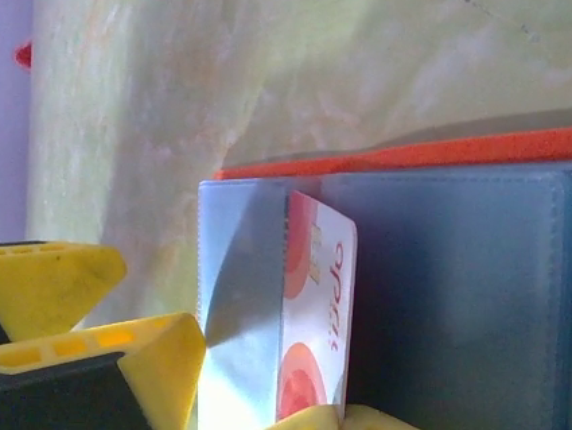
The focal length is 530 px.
How far away from the viewer does the credit card at (322, 295) sit? Don't use digits.
eleven centimetres
Measure pixel (45, 386) to the credit card at (322, 295), straight line. Don't use digits.
seven centimetres
So is pixel (548, 10) further from the camera than 10 centimetres, would you say? (yes/no)
no
From where this photo was taken, how far away is pixel (45, 386)? Don't use digits.
thirteen centimetres
Looking at this photo, is pixel (150, 210) farther from the camera than pixel (540, 343)? (yes/no)
yes
Pixel (548, 10) to pixel (325, 290), how far? Don't use digits.
seven centimetres
